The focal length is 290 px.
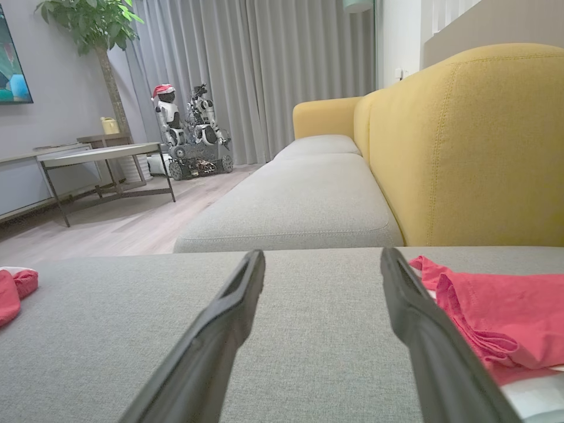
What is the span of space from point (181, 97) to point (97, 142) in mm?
1332

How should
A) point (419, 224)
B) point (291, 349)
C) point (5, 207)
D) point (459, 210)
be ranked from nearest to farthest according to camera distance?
1. point (291, 349)
2. point (459, 210)
3. point (419, 224)
4. point (5, 207)

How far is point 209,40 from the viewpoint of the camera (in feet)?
11.986

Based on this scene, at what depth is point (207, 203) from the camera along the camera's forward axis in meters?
2.286

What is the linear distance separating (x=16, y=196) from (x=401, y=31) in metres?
2.928

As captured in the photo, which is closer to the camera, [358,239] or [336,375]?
[336,375]

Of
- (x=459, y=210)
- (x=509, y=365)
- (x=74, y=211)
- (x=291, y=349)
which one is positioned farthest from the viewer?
(x=74, y=211)

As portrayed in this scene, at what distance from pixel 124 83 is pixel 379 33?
111.67 inches

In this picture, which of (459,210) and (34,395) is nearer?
(34,395)

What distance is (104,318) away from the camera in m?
0.354

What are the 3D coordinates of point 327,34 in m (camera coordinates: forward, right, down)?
(3.423, 0.529, -2.021)

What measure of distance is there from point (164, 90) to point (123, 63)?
0.523 m

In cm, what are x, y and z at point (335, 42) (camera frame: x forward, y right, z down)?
(342.4, 61.9, -194.9)

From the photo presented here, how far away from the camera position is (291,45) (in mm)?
3534

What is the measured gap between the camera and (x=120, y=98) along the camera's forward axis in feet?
11.102

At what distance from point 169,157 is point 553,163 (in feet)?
11.614

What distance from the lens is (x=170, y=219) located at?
2038 millimetres

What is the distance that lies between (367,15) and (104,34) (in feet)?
8.870

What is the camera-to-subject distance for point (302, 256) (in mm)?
448

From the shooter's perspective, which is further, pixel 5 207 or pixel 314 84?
pixel 314 84

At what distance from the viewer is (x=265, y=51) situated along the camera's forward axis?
11.834ft

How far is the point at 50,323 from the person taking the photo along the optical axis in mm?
364

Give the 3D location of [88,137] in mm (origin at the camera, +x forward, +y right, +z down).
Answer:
(2817, -1702, -651)
